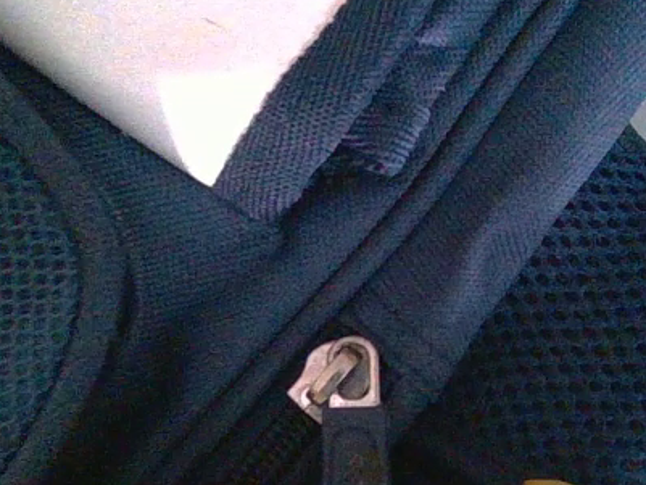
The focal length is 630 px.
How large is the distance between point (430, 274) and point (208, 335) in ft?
0.120

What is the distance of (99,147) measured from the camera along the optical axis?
0.104 metres

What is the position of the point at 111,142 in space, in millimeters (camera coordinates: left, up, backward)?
(34, 16, -104)

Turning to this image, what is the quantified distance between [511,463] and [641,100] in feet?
0.210

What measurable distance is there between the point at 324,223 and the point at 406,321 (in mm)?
21

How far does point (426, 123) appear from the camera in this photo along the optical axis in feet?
0.324

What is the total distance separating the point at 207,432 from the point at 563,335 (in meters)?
0.061

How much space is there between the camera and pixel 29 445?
0.088 meters

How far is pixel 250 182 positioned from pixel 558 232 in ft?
0.176

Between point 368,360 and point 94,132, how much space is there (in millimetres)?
57

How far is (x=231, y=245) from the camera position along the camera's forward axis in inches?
4.00

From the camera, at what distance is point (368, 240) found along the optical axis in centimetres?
10.2

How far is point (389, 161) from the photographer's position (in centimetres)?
9.7

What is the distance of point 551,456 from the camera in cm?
9.5

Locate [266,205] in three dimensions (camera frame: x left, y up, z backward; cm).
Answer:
(0.9, 0.6, -10.0)

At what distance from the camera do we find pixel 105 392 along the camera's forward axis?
0.095 metres

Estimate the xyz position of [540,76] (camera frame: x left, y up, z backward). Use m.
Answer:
(-0.036, 0.027, -0.103)

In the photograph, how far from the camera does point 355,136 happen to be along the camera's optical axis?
98 millimetres
